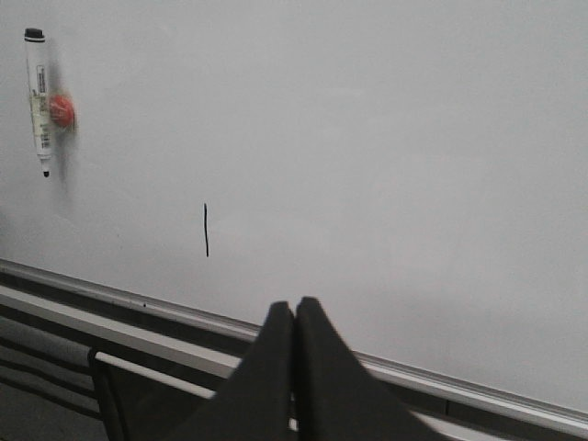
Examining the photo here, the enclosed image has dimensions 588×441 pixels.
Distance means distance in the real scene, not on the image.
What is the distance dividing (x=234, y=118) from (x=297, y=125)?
0.176ft

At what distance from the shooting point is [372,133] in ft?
1.003

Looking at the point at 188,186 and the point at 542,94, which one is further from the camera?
the point at 188,186

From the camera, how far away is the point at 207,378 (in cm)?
48.0

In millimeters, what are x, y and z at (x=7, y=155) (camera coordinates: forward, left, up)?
(494, 316, 60)

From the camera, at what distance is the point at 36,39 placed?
37.8 centimetres

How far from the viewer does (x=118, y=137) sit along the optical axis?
0.409 m

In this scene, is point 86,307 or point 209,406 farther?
point 86,307

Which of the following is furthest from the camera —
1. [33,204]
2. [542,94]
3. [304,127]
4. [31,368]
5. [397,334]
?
[31,368]

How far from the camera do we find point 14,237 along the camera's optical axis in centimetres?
54.3

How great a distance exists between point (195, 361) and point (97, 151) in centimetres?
23.2

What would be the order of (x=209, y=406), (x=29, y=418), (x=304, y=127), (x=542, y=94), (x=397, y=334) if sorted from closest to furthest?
(x=209, y=406) < (x=542, y=94) < (x=304, y=127) < (x=397, y=334) < (x=29, y=418)

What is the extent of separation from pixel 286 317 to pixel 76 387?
24.24 inches

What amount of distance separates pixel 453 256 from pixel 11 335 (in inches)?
24.24

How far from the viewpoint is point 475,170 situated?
0.285 m

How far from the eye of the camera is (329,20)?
29.4 centimetres

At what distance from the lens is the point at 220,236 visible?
39.6 cm

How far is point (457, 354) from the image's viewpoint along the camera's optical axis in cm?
33.4

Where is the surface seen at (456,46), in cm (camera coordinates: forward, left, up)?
(26.6, -9.3, 9.7)

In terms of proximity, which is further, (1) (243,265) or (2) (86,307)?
(2) (86,307)

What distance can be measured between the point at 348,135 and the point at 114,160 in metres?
0.233

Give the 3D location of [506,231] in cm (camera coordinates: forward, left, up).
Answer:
(28.9, -13.3, -1.3)

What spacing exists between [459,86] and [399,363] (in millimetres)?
216
